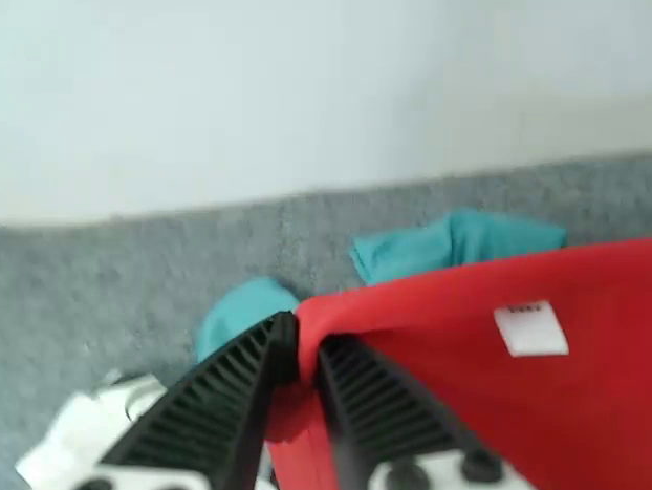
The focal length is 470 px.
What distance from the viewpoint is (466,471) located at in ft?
0.244

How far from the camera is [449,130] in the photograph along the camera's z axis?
1.104 ft

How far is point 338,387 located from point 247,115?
0.260m

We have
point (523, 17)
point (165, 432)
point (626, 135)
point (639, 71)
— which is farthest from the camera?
point (626, 135)

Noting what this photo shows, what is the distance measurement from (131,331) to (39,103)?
0.173 meters

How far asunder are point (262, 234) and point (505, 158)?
198mm

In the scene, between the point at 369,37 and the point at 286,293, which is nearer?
the point at 369,37

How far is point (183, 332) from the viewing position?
0.354 metres

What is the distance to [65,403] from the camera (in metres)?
0.344

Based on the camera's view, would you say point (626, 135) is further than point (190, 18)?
Yes

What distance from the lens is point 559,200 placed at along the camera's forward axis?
1.134 feet

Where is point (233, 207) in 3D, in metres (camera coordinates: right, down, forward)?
(-0.079, -0.032, 0.405)

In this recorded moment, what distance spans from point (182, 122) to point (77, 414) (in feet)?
0.647

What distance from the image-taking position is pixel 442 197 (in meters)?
0.366

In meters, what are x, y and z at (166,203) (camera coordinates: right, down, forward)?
(-0.138, -0.036, 0.410)

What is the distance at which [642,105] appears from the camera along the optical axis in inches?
12.47

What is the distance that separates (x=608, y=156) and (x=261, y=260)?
10.78 inches

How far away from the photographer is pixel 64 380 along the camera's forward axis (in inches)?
13.91

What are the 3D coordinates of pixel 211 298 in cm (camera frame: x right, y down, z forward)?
(-8.8, 4.1, 36.4)

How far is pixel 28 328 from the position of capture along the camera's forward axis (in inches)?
15.12

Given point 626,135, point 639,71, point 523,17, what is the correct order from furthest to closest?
point 626,135 > point 639,71 > point 523,17

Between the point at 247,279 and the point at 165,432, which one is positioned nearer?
the point at 165,432

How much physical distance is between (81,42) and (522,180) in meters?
0.311
